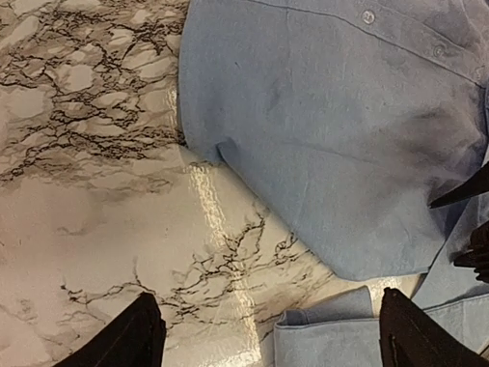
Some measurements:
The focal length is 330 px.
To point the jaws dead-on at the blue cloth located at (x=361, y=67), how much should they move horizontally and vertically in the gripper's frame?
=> Go 7.6cm right and 3.6cm up.
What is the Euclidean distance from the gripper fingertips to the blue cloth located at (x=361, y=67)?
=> It's 21.5cm.
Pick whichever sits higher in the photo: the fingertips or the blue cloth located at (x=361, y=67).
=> The blue cloth located at (x=361, y=67) is higher in the photo.
